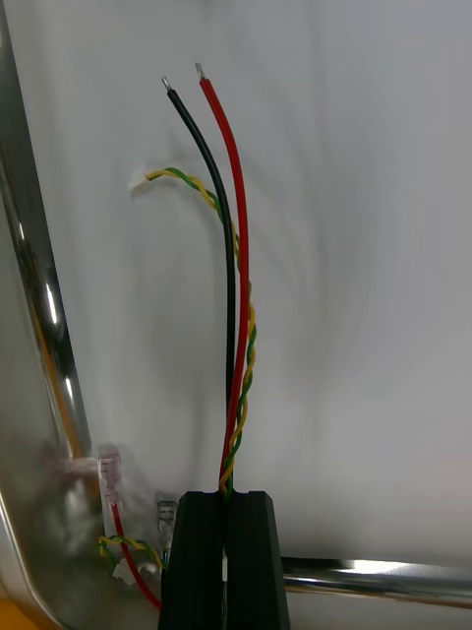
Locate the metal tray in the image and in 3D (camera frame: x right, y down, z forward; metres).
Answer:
(37,286), at (-0.057, -0.008, 0.116)

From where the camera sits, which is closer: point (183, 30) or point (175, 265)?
point (183, 30)

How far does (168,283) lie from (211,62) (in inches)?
2.31

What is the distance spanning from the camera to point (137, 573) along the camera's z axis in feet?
0.498

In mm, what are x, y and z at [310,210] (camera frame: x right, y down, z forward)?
(22, -28, 104)

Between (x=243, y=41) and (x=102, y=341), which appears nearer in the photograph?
(x=243, y=41)

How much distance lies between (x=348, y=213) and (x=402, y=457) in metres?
0.083

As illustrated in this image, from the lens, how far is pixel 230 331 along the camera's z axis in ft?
0.388

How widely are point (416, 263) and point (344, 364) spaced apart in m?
0.036

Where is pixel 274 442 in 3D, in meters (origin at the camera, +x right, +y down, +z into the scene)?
(0.016, 0.044, 0.132)

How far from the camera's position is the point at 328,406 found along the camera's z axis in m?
0.125

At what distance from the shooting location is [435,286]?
0.354ft

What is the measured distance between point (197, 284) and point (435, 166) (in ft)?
0.230

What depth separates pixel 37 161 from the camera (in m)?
0.107

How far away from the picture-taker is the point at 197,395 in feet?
0.423

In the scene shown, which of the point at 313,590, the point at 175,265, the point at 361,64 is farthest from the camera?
the point at 313,590

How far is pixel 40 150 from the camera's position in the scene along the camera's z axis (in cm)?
10.6

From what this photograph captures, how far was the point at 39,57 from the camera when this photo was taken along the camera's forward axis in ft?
0.321
